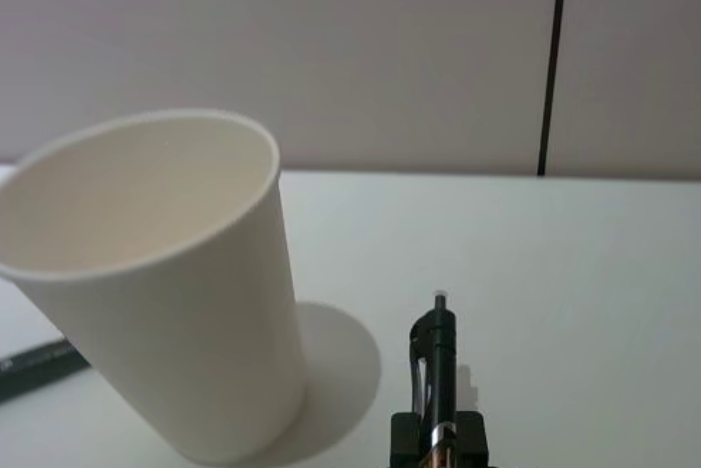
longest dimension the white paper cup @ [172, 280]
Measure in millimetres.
121 mm or so.
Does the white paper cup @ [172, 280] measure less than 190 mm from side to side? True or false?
True
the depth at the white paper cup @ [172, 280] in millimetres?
Depth: 146 mm.
